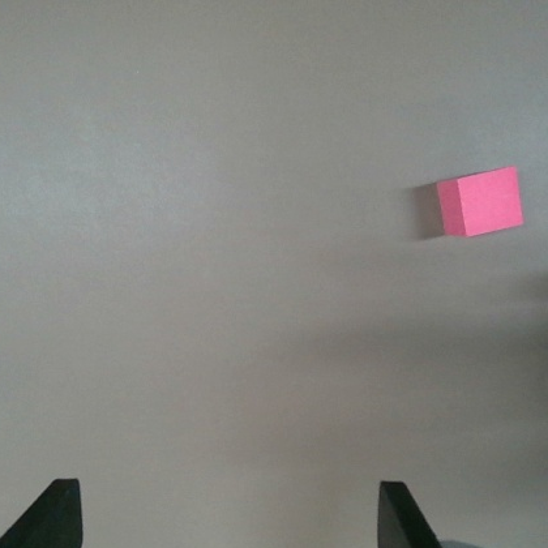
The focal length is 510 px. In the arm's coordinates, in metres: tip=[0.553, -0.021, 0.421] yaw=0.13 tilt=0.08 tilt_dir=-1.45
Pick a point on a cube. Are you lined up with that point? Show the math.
Cube: pixel (479, 202)
Spot straight below the gripper: (252, 311)
Error right in the picture ≈ 0.231 m
Error up in the picture ≈ 0.114 m
Picture right, in the arm's axes = (cos(yaw), sin(yaw)) = (cos(0.13), sin(0.13)) = (0.992, 0.130)
Picture up, in the arm's axes = (-sin(yaw), cos(yaw)) = (-0.130, 0.992)
Move = error right · picture right + error up · picture up = 0.231 · (0.992, 0.130) + 0.114 · (-0.130, 0.992) = (0.214, 0.143) m
Goal = tip + move = (0.553, -0.021) + (0.214, 0.143) = (0.767, 0.122) m
Distance to move = √(0.214² + 0.143²) = 0.257 m
Lined up (within 0.02 m)? 0.257 ≥ 0.02, so no
